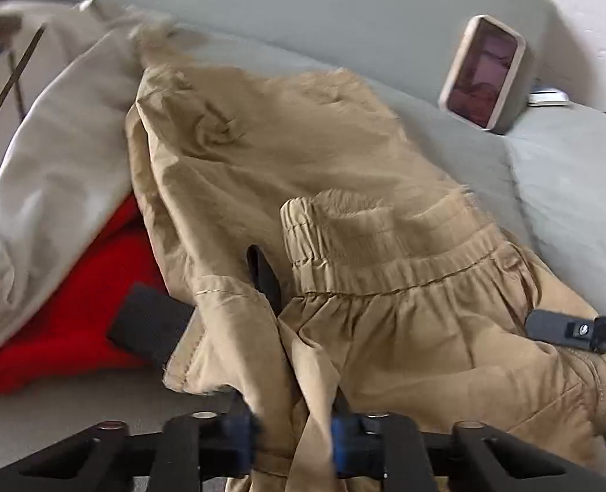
Farther one, the grey sofa at pixel x=598, y=189 or the phone at pixel x=485, y=71? The phone, I'd say.
Figure out whether the spot at x=471, y=491 or the red garment at pixel x=77, y=310 is nearer the camera. That would be the spot at x=471, y=491.
Would the spot at x=162, y=287 be farther from the viewpoint than the spot at x=18, y=471? (Y/N) Y
I'd like to know the distance between the red garment at pixel x=77, y=310 and the grey sofa at pixel x=598, y=189. ~52.0 centimetres
